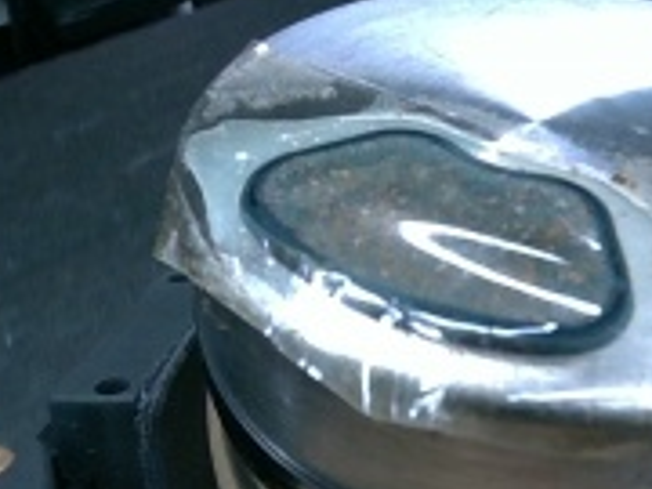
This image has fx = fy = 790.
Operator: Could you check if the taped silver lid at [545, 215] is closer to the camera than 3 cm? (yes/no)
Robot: no
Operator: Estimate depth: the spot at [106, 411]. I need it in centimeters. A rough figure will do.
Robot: 8 cm
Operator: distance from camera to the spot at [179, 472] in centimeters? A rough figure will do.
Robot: 8 cm
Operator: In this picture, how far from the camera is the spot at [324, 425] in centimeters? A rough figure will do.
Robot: 6 cm
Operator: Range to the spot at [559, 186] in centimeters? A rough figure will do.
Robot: 7 cm
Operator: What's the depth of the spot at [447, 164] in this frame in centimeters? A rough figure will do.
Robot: 8 cm
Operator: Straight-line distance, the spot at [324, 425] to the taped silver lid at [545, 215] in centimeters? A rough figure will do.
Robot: 3 cm
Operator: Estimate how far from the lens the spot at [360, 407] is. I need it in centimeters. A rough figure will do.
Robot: 6 cm
